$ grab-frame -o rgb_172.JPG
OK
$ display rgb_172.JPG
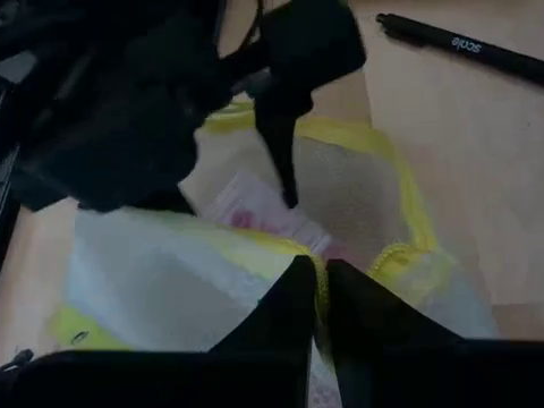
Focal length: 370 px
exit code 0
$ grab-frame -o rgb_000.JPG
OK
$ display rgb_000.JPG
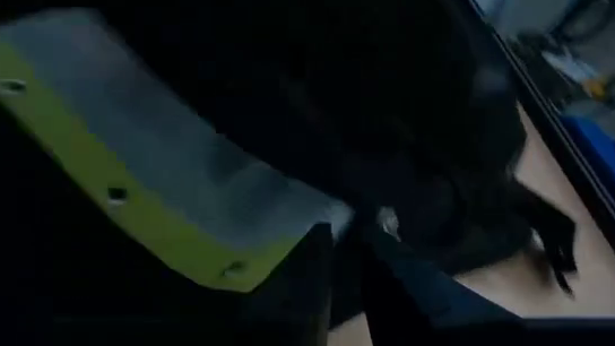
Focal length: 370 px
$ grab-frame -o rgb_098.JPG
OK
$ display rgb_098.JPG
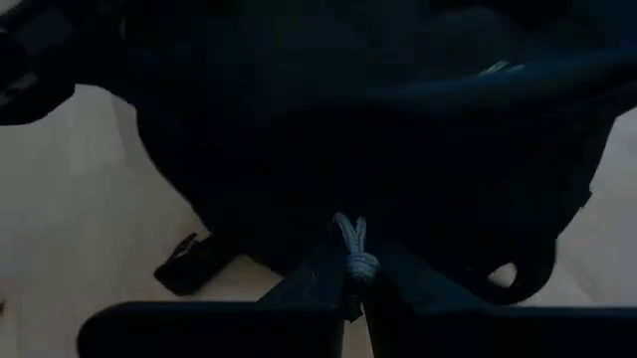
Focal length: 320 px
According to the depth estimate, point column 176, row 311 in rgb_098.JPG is 3.5 cm from the camera.
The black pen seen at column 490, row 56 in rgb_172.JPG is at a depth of 20.9 cm.
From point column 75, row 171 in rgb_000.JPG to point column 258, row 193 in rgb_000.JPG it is 6.9 cm.
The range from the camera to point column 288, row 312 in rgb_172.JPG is 6.9 cm.
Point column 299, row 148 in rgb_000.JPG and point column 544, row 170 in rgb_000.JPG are 38.6 cm apart.
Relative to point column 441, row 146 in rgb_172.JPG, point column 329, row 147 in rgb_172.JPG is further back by 4.2 cm.
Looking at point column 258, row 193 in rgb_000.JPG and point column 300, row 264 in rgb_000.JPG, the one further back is point column 258, row 193 in rgb_000.JPG.
